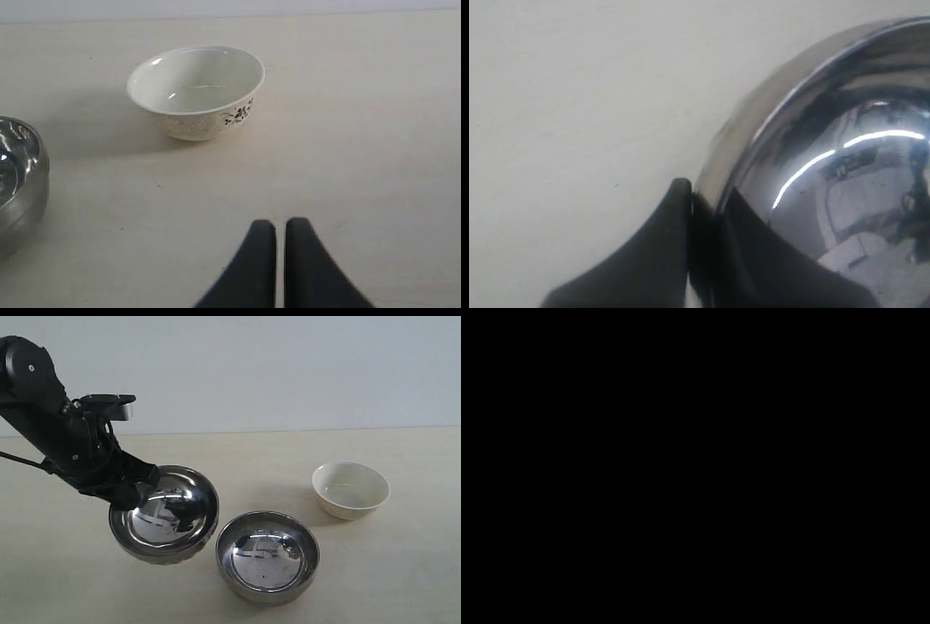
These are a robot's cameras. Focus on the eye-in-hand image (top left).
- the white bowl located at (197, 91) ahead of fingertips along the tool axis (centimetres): 36
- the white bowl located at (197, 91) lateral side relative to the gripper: left
